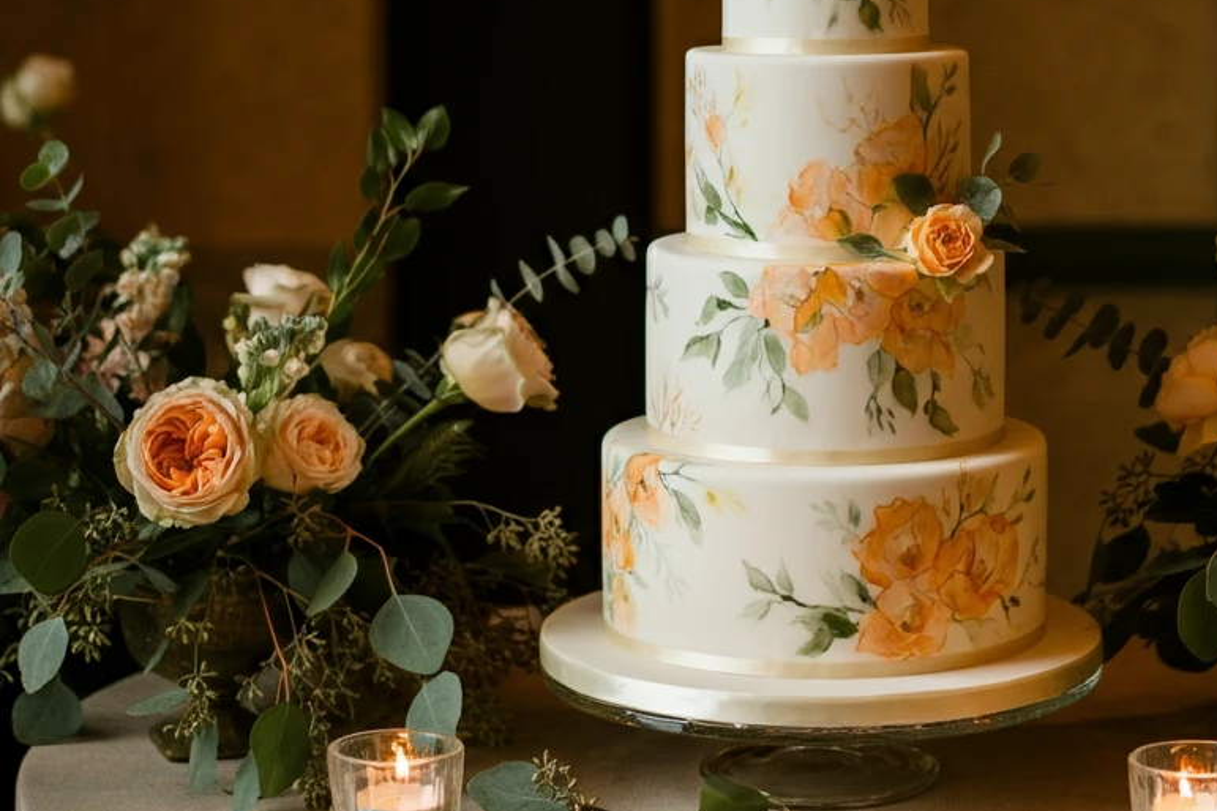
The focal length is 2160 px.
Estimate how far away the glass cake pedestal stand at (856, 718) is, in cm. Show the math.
Edge pixels: (542, 676), (1099, 679)
Real size ≈ 39.6 cm
Size in the image = sqrt((1099 - 542)^2 + (679 - 676)^2) = 557 px
Depth = focal length * real size / size in the image = 2160 * 39.6 / 557 = 153.6 cm
